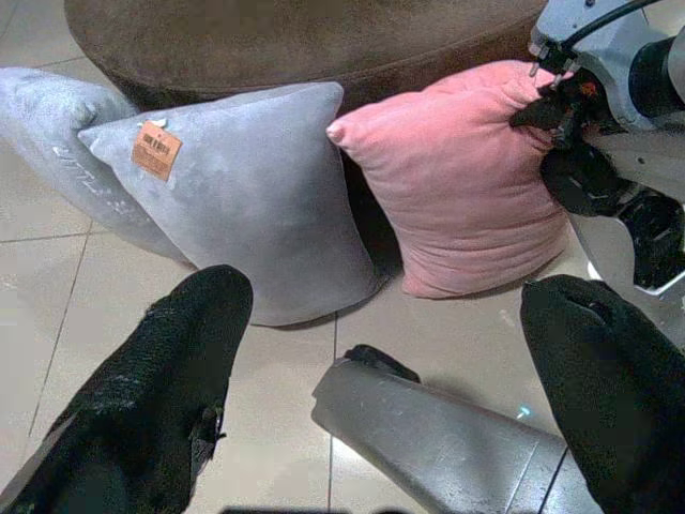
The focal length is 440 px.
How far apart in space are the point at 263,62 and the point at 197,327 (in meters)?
0.443

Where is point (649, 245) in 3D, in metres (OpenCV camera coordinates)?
(0.307, -0.011, 0.442)

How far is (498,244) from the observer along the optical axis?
55.3 centimetres

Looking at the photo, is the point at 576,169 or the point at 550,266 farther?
the point at 550,266

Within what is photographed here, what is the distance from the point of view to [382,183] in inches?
18.69

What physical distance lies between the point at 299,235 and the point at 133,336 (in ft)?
1.439

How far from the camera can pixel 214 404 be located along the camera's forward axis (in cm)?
7.9

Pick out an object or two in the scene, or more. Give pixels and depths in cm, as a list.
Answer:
- pink pillow (450,182): 44.5 cm

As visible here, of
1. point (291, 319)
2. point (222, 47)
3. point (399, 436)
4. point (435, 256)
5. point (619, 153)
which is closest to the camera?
point (399, 436)

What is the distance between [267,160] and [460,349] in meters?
0.431

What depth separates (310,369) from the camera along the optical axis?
0.720 meters

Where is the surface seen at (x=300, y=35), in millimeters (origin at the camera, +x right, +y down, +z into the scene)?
(-48, -225, 440)

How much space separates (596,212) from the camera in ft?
1.424

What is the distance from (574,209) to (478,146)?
13.3 centimetres

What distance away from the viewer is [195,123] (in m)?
0.427

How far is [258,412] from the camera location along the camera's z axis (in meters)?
0.709

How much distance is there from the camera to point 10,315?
0.898 meters

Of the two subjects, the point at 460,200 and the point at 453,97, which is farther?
the point at 460,200
